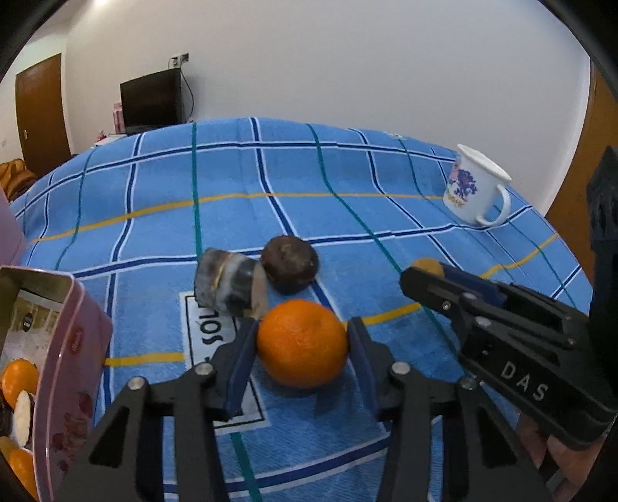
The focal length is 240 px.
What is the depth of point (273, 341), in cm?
9.9
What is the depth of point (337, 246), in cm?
19.9
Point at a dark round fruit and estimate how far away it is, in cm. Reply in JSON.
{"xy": [290, 263], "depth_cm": 15.3}
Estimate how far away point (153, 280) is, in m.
0.150
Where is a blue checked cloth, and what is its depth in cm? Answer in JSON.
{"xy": [231, 216], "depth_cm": 21.1}
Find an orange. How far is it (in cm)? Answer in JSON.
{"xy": [302, 343], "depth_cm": 9.6}
